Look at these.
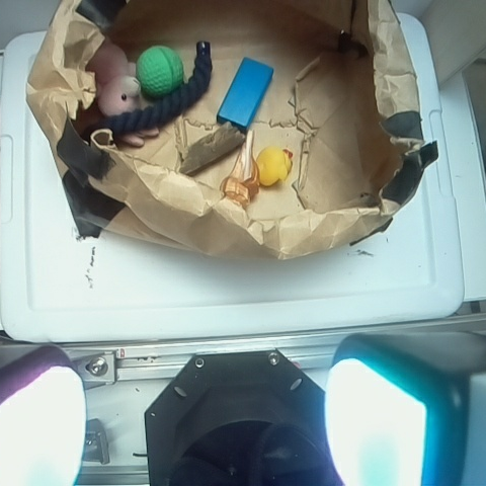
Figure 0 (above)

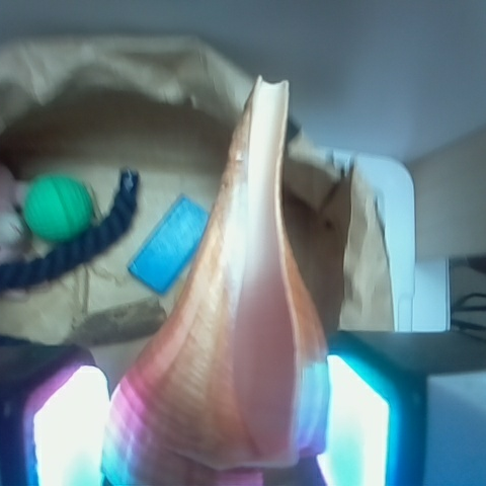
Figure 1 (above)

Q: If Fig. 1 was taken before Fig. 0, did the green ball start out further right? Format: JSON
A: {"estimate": "no"}
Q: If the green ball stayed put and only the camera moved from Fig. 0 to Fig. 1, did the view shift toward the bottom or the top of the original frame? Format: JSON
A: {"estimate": "the top"}
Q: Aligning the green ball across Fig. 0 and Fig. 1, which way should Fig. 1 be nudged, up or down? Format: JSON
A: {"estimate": "up"}
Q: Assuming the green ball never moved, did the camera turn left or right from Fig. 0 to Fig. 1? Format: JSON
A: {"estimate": "right"}
